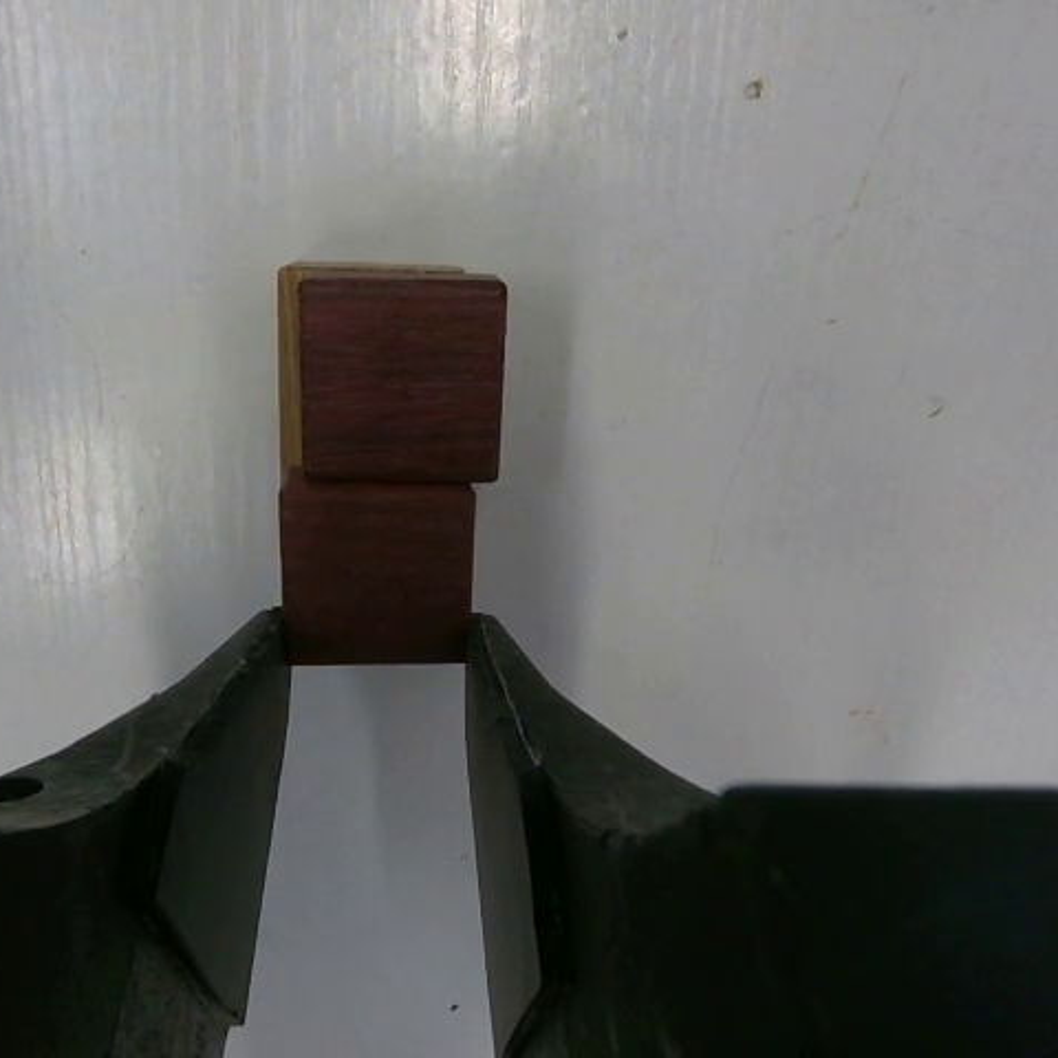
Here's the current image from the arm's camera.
Operator: open gripper how much for the brown block @ 378,556? (in cm) Use a full sentence.
Robot: For the brown block @ 378,556, the width is 2.9 cm.
Operator: What's the distance from my viewpoint to the brown block @ 378,556? (in cm) Use a full sentence.
Robot: The brown block @ 378,556 lies at roughly 13.5 cm from the camera.
